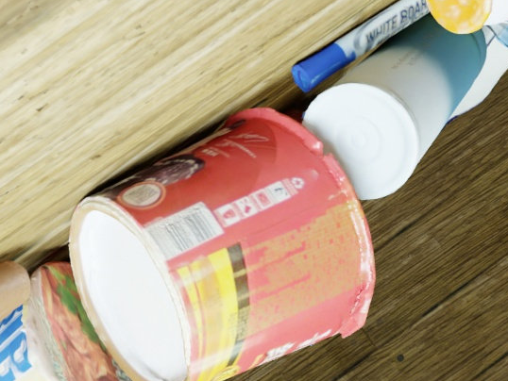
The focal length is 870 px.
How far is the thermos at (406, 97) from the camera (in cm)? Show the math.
Edges: (328, 149), (484, 31)
True size parallel to the image plane ~ 12.0 cm
Size in pixels = sqrt((484 - 328)**2 + (149 - 31)**2) = 196 px
Distance from the camera = focal length * true size / size in pixels = 870 * 12.0 / 196 = 53.3 cm
